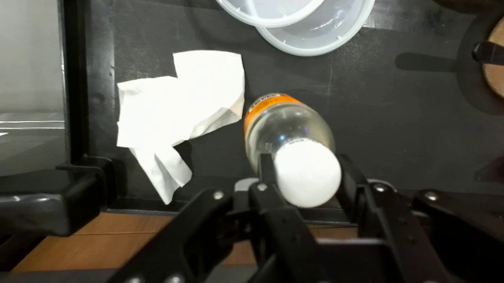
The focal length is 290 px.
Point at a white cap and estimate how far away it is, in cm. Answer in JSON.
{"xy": [307, 163], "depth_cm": 14.6}
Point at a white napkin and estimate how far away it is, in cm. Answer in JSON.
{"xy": [175, 108], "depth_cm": 27.0}
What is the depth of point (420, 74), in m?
0.29
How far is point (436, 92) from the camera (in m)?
0.29
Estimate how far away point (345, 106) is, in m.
0.29
